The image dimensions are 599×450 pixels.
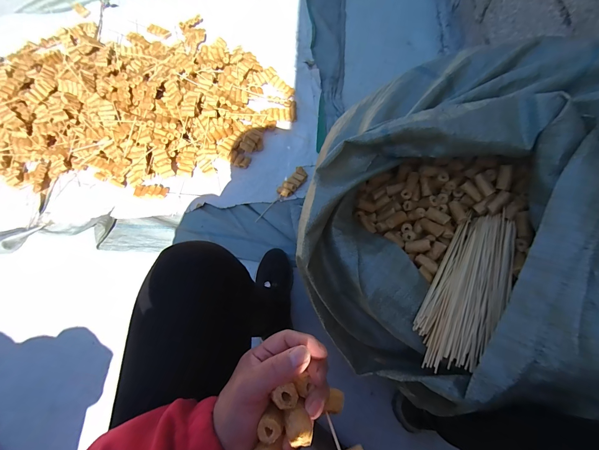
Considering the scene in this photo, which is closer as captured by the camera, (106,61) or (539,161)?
(539,161)

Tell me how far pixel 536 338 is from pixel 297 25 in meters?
1.307

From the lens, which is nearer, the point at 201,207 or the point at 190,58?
the point at 201,207

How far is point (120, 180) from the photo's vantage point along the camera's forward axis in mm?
903

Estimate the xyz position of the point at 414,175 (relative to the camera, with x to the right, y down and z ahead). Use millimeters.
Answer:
(222, -96, 559)

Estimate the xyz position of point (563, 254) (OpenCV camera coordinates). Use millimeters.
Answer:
(310, 35, 339)

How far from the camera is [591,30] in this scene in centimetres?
52.2

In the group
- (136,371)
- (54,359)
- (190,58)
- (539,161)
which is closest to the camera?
(136,371)

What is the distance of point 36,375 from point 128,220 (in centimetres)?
43.7

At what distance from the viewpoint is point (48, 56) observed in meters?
1.138

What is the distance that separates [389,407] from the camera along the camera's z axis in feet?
2.100

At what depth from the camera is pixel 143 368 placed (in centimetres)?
34.9

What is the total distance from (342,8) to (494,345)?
54.13 inches

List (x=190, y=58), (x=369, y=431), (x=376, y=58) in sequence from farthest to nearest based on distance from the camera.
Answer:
(x=376, y=58), (x=190, y=58), (x=369, y=431)

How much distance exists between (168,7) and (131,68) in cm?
46.1

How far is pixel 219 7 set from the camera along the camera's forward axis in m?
1.256

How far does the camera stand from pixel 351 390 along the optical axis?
0.670 meters

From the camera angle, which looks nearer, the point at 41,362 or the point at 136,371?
the point at 136,371

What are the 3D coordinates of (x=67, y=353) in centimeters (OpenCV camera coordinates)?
(-58.8, 32.6, 73.5)

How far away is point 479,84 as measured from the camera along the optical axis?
47.6 cm

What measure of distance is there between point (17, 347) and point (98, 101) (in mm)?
741

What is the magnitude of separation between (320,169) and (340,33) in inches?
38.90

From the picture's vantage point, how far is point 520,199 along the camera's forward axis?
1.512 feet
